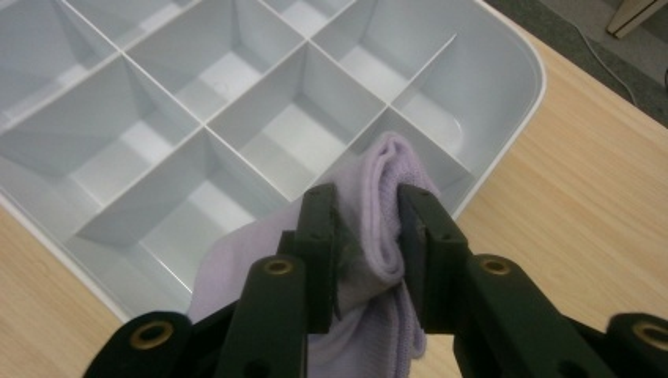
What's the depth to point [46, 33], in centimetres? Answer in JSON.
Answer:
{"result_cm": 20.3}
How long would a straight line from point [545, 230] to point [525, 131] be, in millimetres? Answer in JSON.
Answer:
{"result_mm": 80}
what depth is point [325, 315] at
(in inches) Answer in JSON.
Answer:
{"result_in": 2.9}
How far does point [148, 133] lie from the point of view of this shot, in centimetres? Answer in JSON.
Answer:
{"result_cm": 22.4}
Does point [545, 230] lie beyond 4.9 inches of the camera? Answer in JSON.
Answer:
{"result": true}
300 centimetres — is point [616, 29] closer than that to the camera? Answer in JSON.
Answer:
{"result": true}
